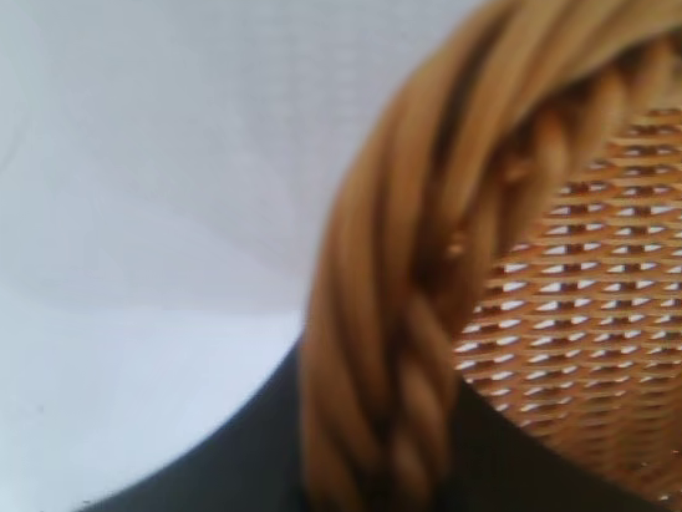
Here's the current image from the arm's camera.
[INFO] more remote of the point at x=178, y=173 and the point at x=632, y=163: the point at x=178, y=173
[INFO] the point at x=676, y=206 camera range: 18.3 centimetres
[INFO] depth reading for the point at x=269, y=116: 21.5 centimetres
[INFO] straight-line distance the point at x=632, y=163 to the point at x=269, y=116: 11.4 centimetres
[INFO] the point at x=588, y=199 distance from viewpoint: 17.7 centimetres
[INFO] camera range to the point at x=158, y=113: 20.2 centimetres
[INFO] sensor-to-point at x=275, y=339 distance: 24.3 centimetres
